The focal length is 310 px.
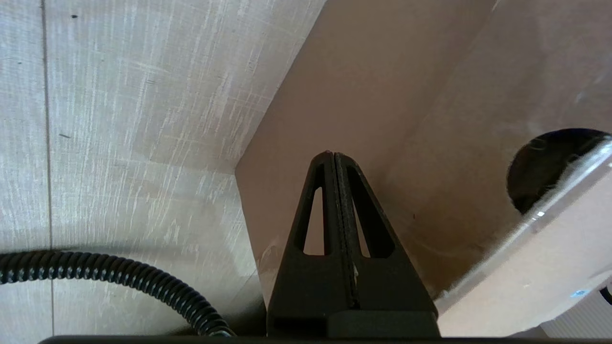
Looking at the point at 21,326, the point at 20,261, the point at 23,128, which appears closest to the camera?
the point at 23,128

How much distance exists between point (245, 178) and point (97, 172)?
4.01 inches

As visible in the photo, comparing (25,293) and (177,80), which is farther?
(25,293)

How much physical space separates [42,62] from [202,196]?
0.145m

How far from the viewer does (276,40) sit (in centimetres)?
19.3

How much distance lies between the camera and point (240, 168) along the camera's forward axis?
25.6 centimetres

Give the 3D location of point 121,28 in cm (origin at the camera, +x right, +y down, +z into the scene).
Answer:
(-9.4, -7.5, 15.8)

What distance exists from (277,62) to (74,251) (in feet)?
0.768

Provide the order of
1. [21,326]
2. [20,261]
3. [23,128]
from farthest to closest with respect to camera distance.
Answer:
[21,326] → [20,261] → [23,128]

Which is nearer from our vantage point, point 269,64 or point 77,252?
point 269,64

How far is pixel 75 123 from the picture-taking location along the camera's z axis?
185mm

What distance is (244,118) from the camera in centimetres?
22.8

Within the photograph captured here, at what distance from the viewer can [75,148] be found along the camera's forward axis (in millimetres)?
196

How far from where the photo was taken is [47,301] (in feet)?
0.973

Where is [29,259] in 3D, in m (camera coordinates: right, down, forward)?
(-0.213, 0.065, 0.238)

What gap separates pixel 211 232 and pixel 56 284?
0.143 metres

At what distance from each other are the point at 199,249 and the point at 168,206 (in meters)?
0.084

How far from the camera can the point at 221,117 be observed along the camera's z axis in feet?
0.720

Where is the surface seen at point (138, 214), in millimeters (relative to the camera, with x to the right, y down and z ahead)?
(-140, 33, 259)

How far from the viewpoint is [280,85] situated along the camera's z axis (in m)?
0.219

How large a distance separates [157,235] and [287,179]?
16.6 centimetres

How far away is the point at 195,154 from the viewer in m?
0.235

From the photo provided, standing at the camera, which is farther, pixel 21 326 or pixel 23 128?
pixel 21 326
